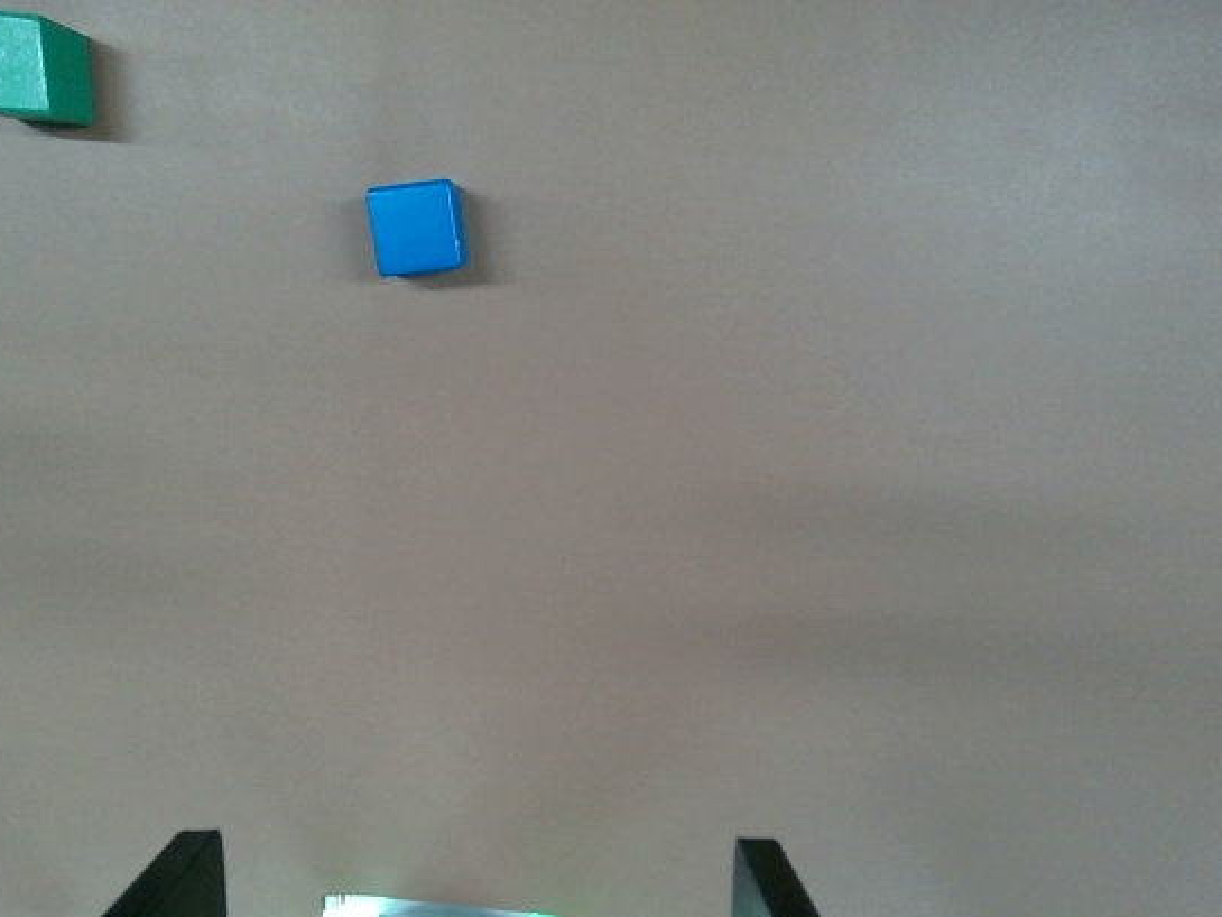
Q1. To get the blue cube near <418, 232> sliding toward the green cube near <21, 63>, which side of it do I hit, right or left, camera view?
A1. Right.

Q2. Pushing the blue cube near <418, 232> rightward: does that bring it nearer the image centre?
A2. Yes.

Q3. Scanning the photo from top to bottom, which of the blue cube near <418, 232> or the green cube near <21, 63> would you reach last?
A3. The blue cube.

Q4. To keep a napkin apart from the green cube near <21, 63>, which side of the photo, left or right, should it be placed on?
A4. Right.

